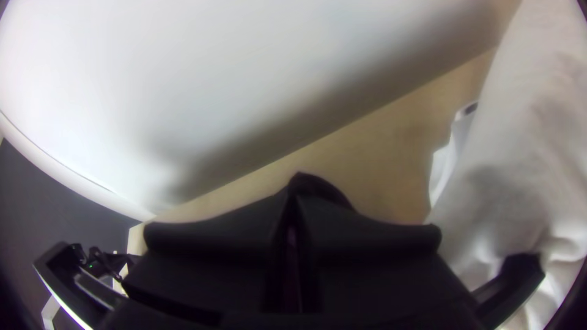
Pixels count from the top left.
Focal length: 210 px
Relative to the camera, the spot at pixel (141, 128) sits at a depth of 42 centimeters.
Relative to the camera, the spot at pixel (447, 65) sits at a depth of 34 centimeters.
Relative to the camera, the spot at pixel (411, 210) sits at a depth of 13 centimeters.
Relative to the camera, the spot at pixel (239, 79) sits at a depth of 35 centimeters.
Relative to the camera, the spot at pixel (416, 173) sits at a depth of 14 centimeters.
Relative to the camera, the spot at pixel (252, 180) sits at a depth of 25 centimeters.
